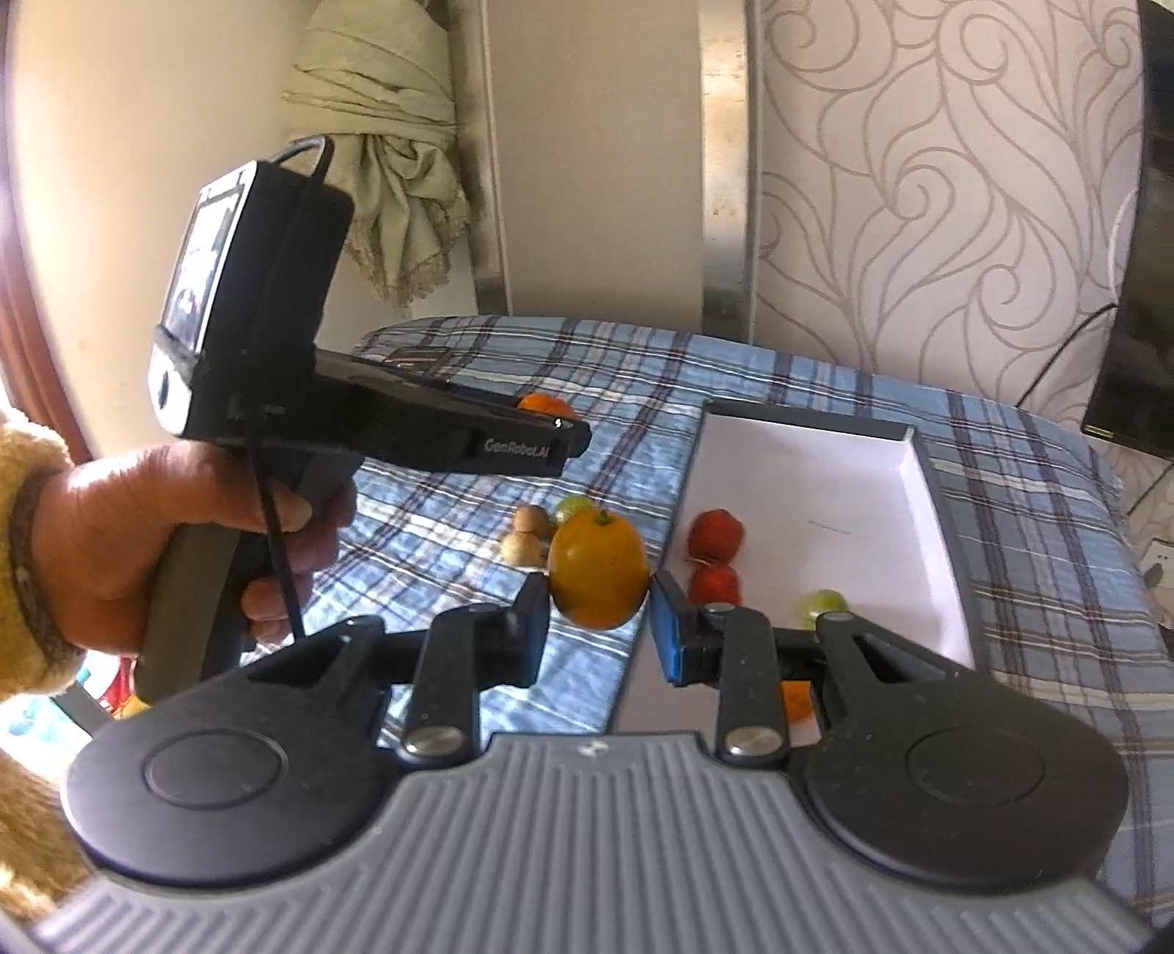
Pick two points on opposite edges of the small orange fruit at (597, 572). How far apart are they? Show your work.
Actual span ~ 3.1 cm
Edge pixels: (587, 509), (607, 629)
Span in the image = sqrt((607 - 587)**2 + (629 - 509)**2) = 122 px
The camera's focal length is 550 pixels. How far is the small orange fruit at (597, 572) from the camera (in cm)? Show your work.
Depth = focal length * actual span / span in the image = 550 * 3.1 / 122 = 14.0 cm
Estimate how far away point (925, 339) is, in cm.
57.3
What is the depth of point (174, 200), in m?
0.433
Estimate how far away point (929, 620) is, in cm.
26.4
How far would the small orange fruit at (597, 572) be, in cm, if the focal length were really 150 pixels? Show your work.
Depth = focal length * actual span / span in the image = 150 * 3.1 / 122 = 3.8 cm
